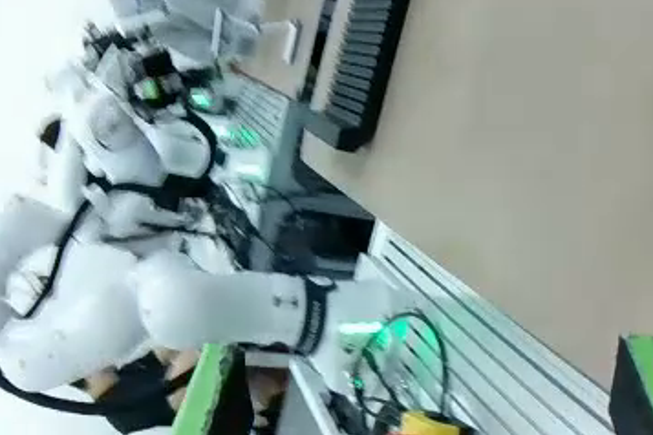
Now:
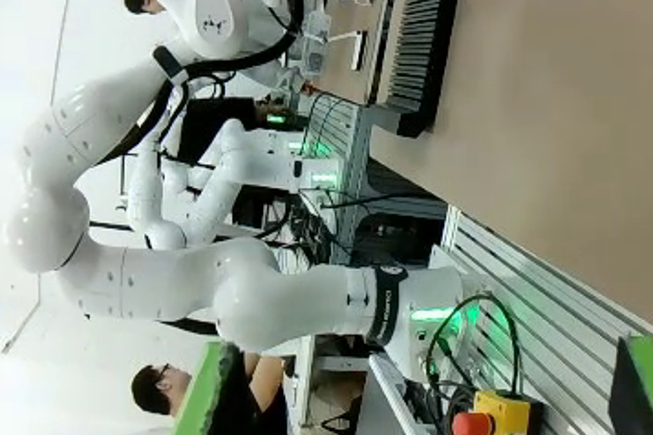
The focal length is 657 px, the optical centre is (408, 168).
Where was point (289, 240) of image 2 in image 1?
[211, 230]
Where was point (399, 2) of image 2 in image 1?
[343, 6]
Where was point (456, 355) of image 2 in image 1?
[382, 370]
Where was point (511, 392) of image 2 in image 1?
[439, 413]
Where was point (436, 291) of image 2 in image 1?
[364, 304]
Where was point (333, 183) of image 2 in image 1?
[259, 176]
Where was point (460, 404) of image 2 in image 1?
[386, 422]
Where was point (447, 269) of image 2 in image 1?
[375, 282]
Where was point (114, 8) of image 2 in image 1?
out of view
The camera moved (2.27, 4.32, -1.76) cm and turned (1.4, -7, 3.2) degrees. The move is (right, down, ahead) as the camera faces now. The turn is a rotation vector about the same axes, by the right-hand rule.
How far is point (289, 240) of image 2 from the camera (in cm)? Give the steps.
Match in image 1: (211, 230)
Lens distortion: too large to triangulate
Depth by eye: about 268.9 cm
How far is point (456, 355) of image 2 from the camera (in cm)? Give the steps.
Match in image 1: (382, 370)
Lens distortion: small
Without the rotation = (382, 370) rotated by (-1.4, 7, -3.2) degrees = (474, 387)
Shift in y = 387 - 355 = 32 px
Pixels from centre = 387 - 168 = 219 px
Depth = (focal length * move down - pixels from centre * move ahead) / shift = (657 * 4.32 - 219 * (-1.76)) / 32 = (2838.24 - (-385.44)) / 32 = 3223.68 / 32 = 100.7 cm
